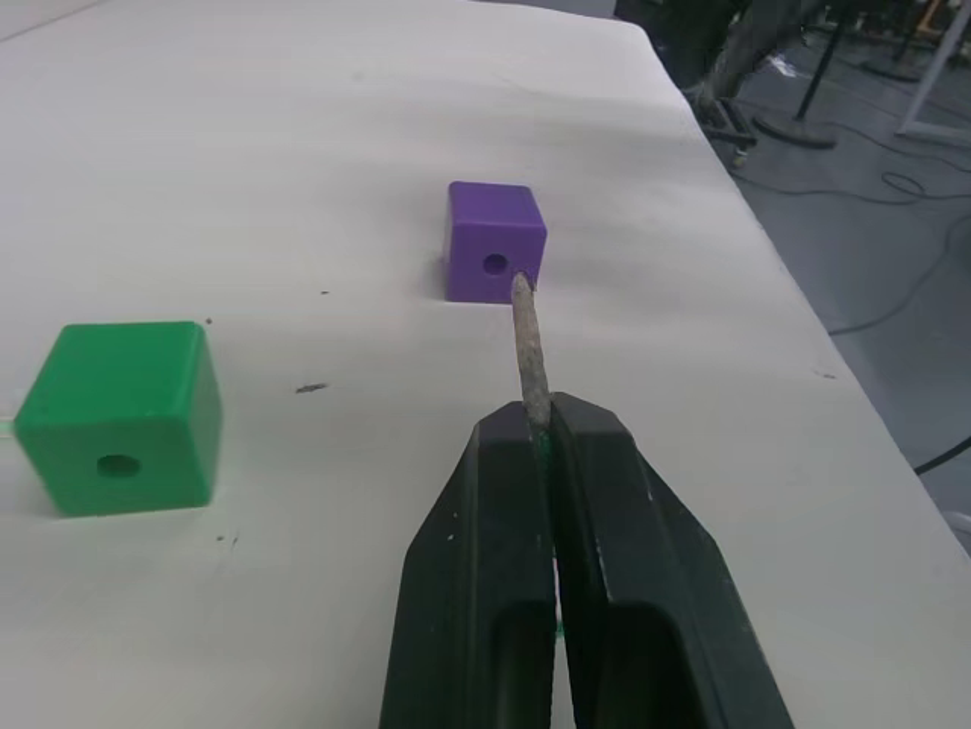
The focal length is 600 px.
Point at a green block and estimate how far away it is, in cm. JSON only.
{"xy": [117, 415], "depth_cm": 10.7}
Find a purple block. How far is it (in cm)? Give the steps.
Location: (496, 245)
Edge pixels: (493, 302), (498, 184)
Apparent size = √((498 − 493)² + (302 − 184)²) = 118 px
Physical size ≈ 3.9 cm
Depth = focal length × physical size ÷ apparent size = 600 × 3.9 ÷ 118 = 19.8 cm
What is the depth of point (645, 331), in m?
0.196
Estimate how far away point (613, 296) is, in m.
0.208
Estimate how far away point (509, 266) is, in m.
0.187
